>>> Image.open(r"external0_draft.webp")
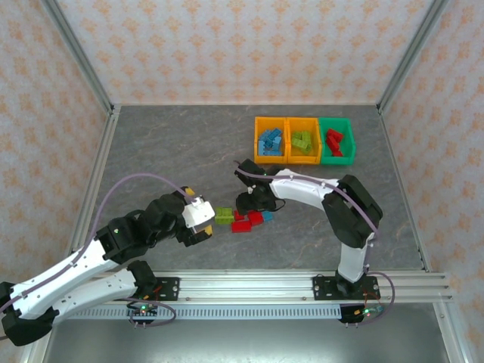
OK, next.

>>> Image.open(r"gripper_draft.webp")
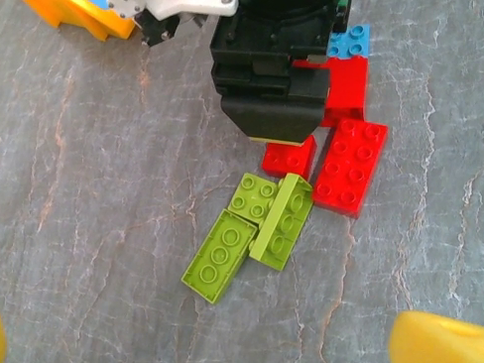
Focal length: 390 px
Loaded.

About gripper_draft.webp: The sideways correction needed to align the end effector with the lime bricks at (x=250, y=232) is 4.0 centimeters to the right.
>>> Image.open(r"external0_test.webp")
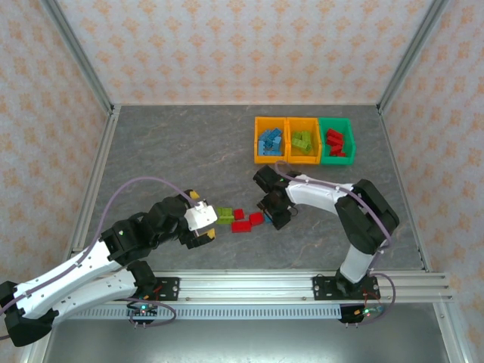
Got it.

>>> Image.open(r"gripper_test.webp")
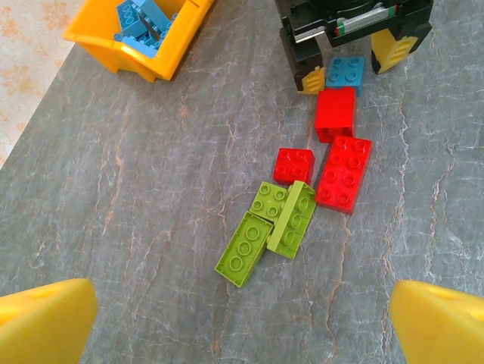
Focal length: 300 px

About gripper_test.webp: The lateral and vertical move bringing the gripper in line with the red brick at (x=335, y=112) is 8.1 centimeters to the right and 1.4 centimeters up.
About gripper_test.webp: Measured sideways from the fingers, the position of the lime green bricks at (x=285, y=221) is 3.5 centimeters to the right.
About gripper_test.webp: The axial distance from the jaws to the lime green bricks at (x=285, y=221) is 14.0 centimeters.
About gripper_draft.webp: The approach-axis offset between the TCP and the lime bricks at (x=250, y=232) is 17.4 centimeters.
